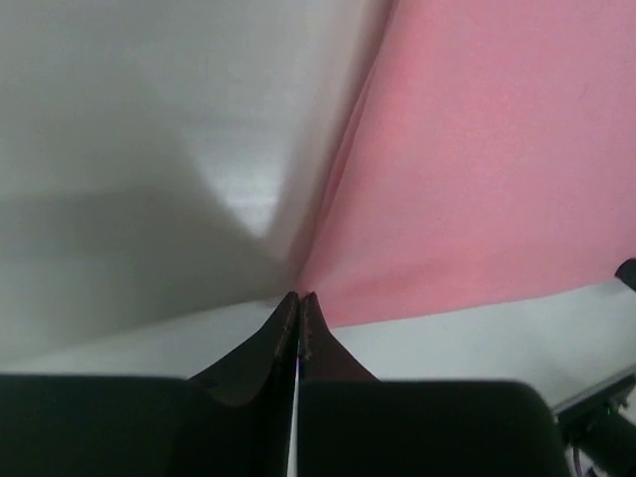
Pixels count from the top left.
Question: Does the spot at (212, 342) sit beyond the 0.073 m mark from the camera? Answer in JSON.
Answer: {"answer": true}

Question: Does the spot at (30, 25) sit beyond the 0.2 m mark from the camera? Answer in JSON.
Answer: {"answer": false}

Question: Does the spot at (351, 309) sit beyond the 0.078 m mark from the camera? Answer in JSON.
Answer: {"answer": true}

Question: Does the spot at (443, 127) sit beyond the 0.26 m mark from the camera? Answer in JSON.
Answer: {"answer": false}

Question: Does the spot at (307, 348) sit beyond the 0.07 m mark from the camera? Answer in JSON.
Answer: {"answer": true}

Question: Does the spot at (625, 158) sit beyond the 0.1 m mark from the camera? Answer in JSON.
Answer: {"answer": true}

